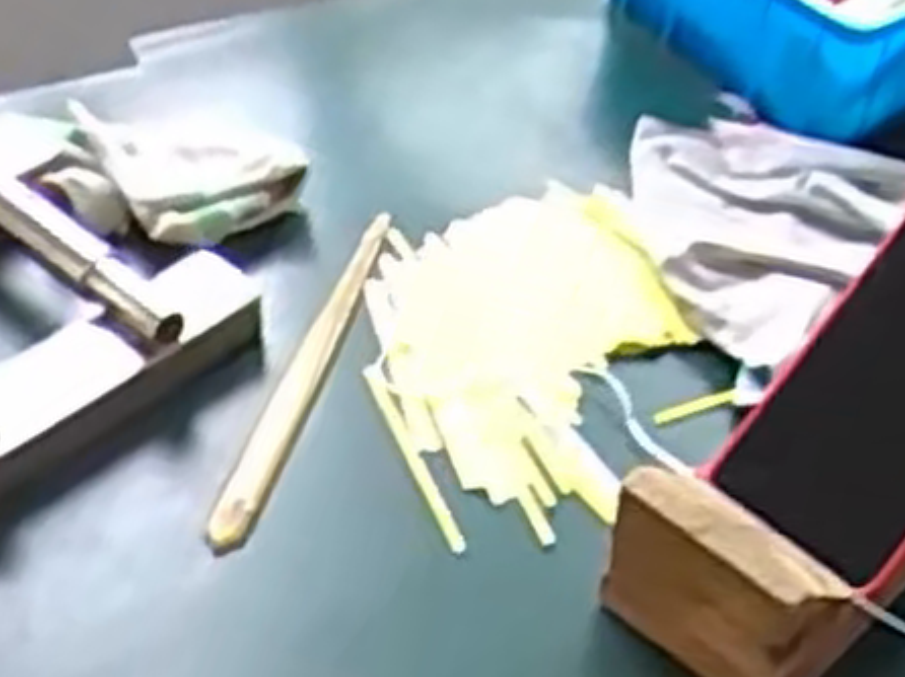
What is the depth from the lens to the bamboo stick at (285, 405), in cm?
69.3
